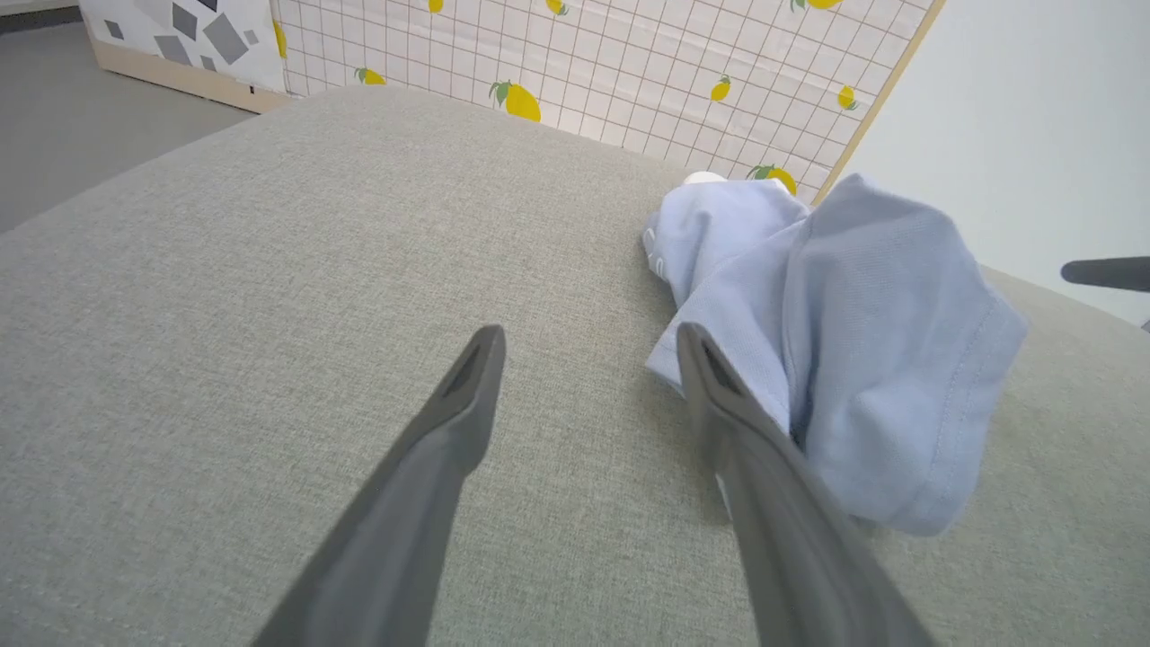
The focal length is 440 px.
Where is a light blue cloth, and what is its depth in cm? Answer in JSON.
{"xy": [840, 297], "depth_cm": 16.8}
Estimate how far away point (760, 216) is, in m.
0.248
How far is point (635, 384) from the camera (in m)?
0.216
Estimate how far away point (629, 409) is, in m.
0.206
